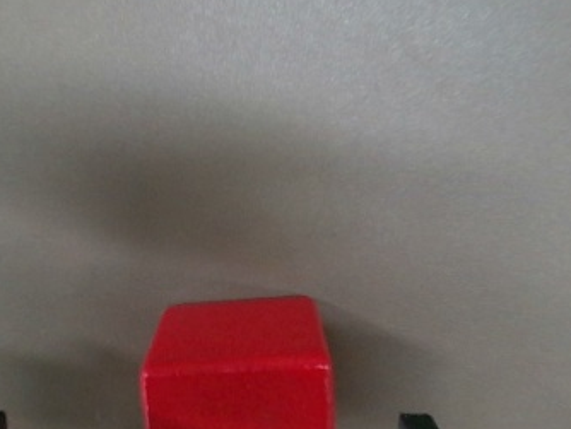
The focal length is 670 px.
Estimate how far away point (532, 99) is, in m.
0.21
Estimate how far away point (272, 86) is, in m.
0.21
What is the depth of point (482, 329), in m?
0.22
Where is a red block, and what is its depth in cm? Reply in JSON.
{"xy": [238, 414], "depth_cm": 17.1}
